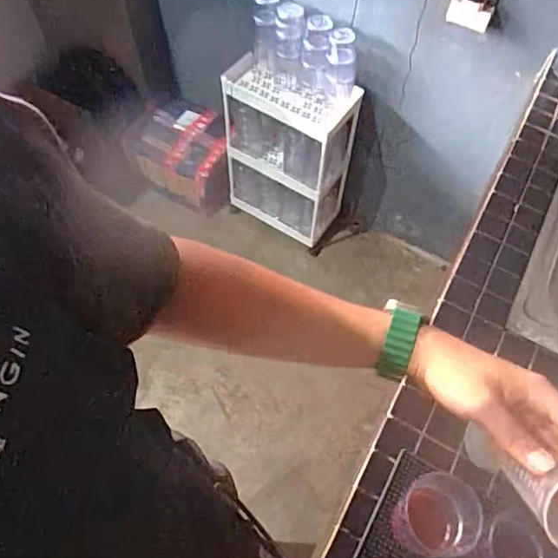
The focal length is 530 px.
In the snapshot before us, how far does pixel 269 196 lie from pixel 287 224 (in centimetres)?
13.5

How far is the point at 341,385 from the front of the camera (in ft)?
5.246

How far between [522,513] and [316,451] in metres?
1.027

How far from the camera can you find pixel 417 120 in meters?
1.597

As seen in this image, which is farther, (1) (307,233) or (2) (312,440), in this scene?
(1) (307,233)

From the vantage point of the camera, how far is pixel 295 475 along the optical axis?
60.75 inches

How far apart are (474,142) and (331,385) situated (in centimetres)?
84.9

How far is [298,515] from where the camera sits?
58.11 inches

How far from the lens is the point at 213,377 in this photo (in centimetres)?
167.3

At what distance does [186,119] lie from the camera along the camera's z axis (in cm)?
191.7

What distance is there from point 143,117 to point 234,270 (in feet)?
5.382

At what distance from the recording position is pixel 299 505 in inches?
58.78

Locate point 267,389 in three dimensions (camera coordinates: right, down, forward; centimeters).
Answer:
(-2.6, 33.7, 164.3)

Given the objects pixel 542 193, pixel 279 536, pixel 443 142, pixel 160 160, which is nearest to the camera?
pixel 542 193

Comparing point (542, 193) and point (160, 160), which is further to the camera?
point (160, 160)

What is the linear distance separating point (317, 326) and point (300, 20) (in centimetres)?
118.3

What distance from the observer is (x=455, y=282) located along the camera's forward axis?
84.0 cm

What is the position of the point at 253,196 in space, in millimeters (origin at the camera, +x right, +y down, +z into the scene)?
(-82, -301, 1904)

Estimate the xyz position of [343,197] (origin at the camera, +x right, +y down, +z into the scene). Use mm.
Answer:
(238, -294, 1864)

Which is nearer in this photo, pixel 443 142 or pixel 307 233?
pixel 443 142

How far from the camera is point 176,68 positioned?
2016 millimetres

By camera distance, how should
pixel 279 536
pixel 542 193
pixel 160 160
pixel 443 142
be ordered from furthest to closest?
1. pixel 160 160
2. pixel 443 142
3. pixel 279 536
4. pixel 542 193

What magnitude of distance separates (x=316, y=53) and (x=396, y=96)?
305mm
